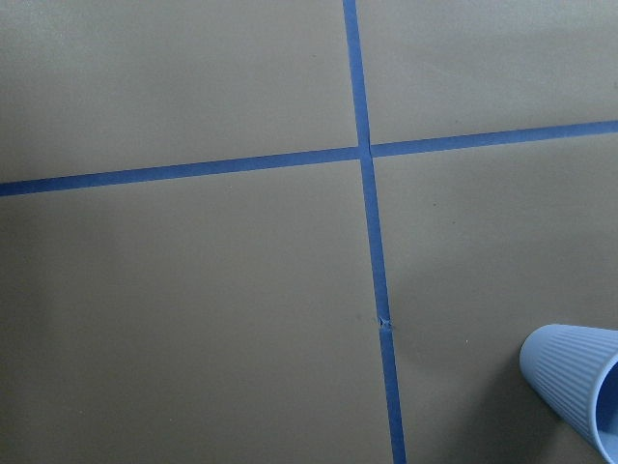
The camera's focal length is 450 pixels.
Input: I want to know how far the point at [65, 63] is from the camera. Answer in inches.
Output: 13.5 inches from the camera.
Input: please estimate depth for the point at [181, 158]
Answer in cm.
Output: Close to 34.3 centimetres.
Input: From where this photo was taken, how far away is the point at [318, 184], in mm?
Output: It's about 346 millimetres away.
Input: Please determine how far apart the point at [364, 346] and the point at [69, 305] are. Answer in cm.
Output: Estimated: 22.6 centimetres.
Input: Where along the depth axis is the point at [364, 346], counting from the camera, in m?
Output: Close to 0.345 metres.
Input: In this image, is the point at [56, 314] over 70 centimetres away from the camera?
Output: no
